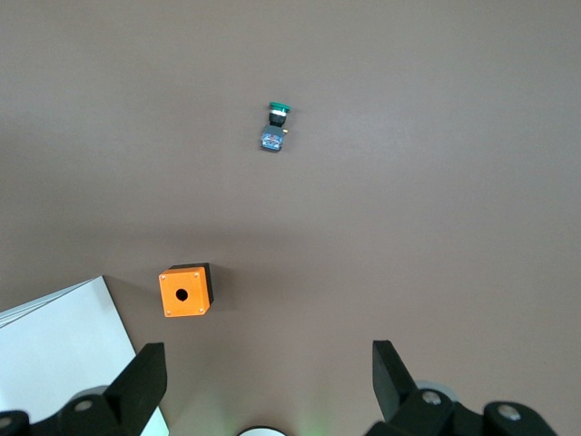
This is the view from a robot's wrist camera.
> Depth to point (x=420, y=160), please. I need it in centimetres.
61.8
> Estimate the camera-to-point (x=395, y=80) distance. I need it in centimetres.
60.1
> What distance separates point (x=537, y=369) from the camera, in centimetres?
66.1
